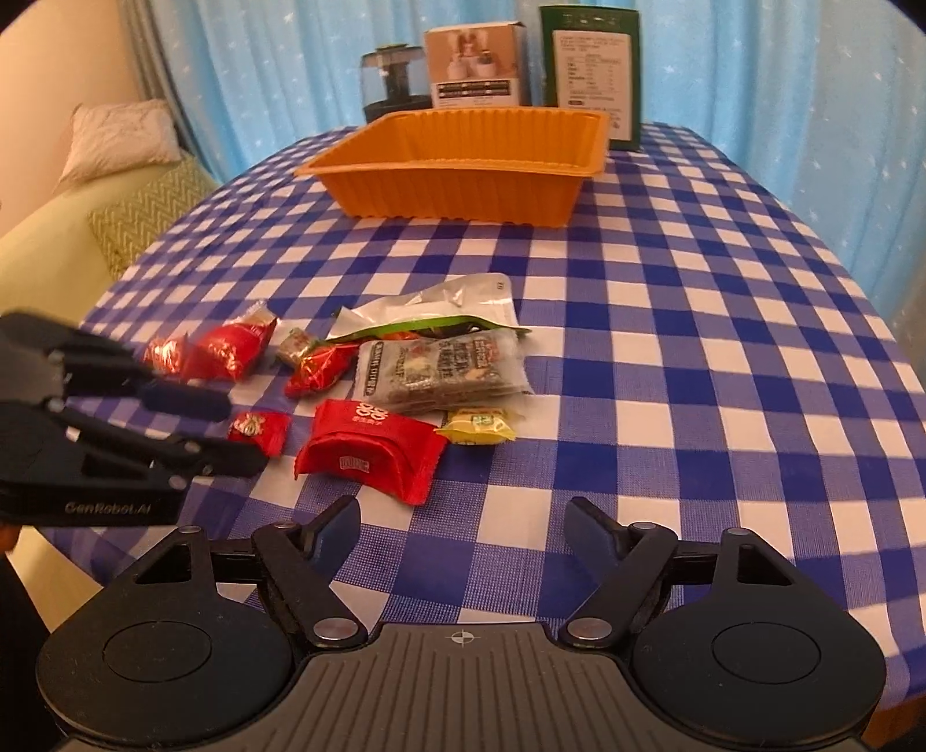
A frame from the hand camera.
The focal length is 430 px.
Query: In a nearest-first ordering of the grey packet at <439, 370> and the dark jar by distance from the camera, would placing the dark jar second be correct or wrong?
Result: Correct
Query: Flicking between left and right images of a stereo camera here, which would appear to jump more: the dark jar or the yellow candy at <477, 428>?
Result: The yellow candy
